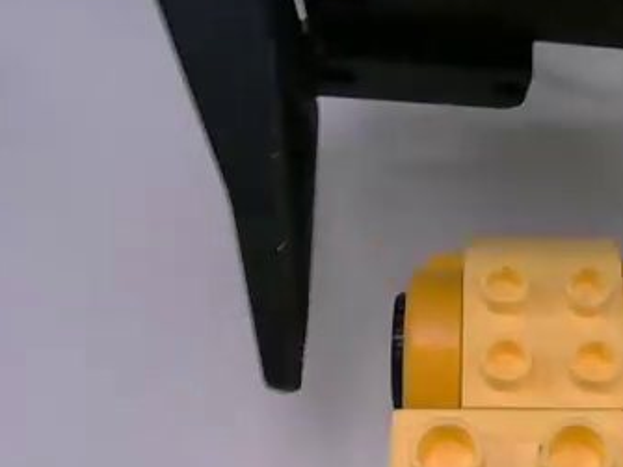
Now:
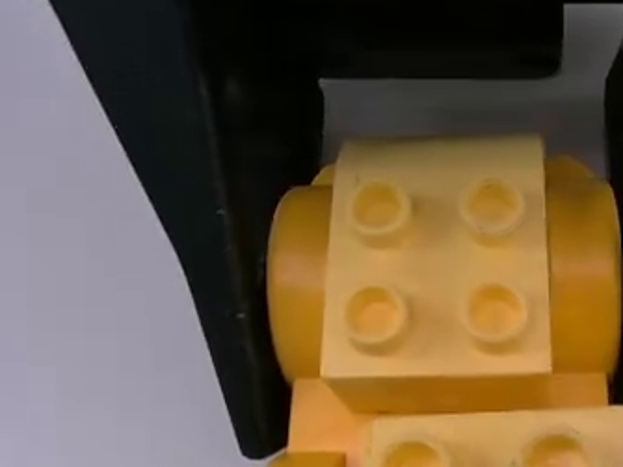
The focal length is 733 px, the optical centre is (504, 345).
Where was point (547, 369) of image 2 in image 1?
moved
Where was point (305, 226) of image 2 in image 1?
moved
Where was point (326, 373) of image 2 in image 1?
moved
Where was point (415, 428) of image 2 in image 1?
moved
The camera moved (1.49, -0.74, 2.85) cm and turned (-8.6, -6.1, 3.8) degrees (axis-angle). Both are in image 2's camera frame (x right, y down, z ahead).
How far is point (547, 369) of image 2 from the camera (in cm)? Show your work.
Match in image 1: it moved, so can't triangulate
Depth ~ 9.1 cm
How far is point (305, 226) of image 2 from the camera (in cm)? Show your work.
Match in image 1: it moved, so can't triangulate
Depth ~ 9.9 cm
